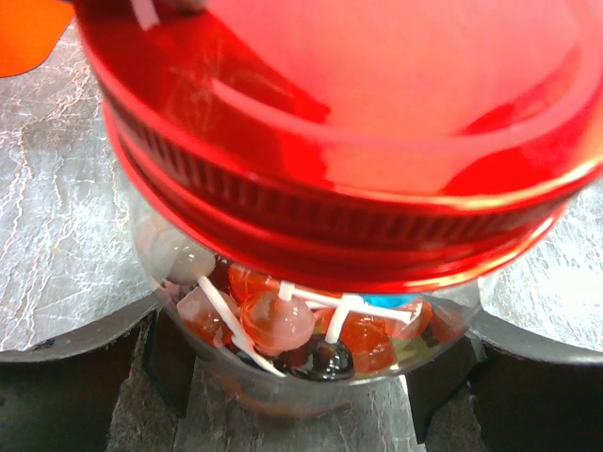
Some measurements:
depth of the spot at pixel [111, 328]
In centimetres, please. 8.4 centimetres
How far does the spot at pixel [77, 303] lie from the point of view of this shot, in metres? 0.147 metres
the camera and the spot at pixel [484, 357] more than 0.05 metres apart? yes
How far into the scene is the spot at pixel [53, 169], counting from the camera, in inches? 7.0 inches
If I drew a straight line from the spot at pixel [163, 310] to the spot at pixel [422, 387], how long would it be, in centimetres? 7.7 centimetres
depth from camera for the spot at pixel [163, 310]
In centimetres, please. 9.8 centimetres
